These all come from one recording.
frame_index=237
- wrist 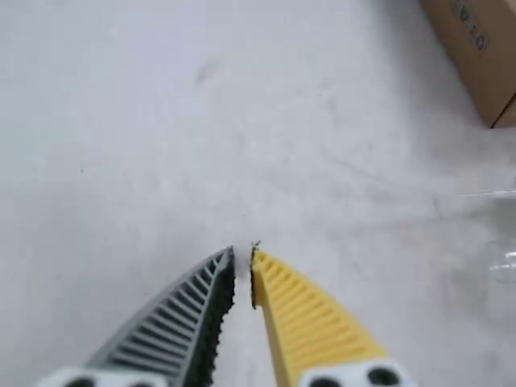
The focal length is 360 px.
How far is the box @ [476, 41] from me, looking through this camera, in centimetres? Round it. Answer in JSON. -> {"answer_cm": 19}
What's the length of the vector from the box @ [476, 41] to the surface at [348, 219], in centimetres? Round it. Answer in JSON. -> {"answer_cm": 12}
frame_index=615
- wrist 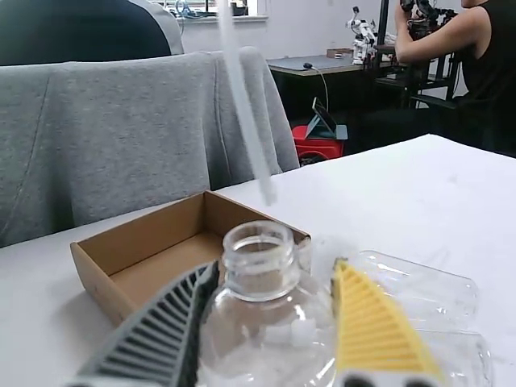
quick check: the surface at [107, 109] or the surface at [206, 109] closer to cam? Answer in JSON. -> {"answer": "surface at [107, 109]"}
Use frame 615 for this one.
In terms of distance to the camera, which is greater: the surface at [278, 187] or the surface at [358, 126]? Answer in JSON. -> {"answer": "surface at [358, 126]"}
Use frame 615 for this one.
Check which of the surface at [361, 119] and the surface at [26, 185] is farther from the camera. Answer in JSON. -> {"answer": "surface at [361, 119]"}
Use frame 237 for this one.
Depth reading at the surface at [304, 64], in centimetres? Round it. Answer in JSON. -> {"answer_cm": 24}
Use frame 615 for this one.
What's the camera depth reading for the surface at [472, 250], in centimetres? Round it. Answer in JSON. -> {"answer_cm": 36}
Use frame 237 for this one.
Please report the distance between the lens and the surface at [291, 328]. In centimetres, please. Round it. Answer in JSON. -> {"answer_cm": 9}
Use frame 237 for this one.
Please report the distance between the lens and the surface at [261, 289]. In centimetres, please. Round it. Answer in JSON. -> {"answer_cm": 12}
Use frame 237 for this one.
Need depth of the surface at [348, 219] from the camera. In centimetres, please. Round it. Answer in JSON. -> {"answer_cm": 18}
